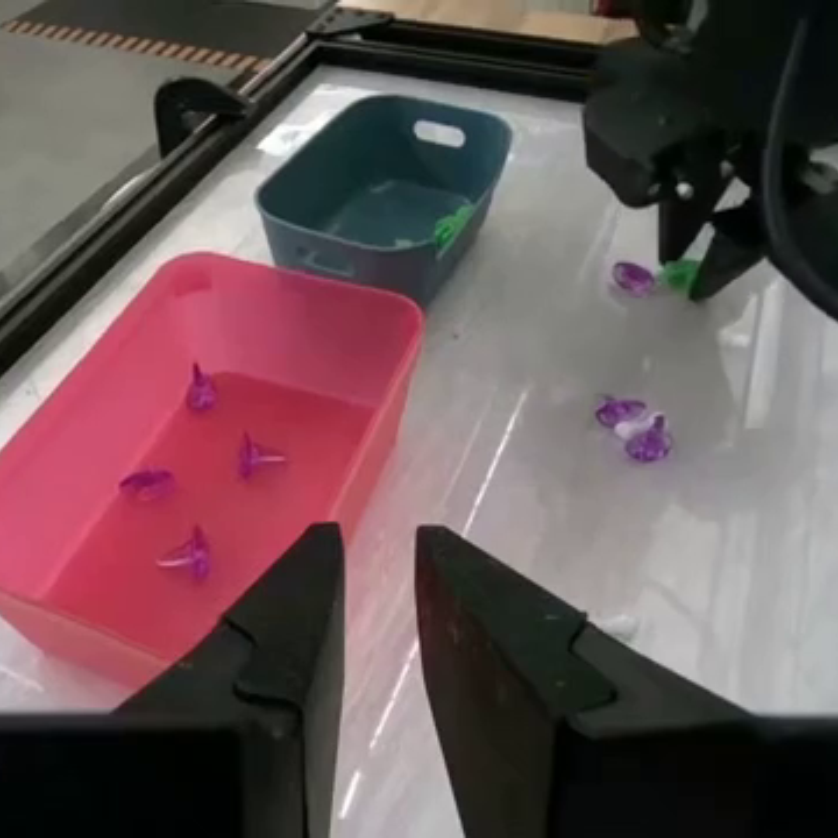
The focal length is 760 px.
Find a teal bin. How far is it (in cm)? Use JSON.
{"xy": [375, 201], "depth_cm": 48.5}
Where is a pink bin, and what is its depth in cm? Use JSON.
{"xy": [50, 543], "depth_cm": 30.9}
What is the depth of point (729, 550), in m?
0.310
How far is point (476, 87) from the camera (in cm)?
59.7
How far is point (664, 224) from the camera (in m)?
0.394
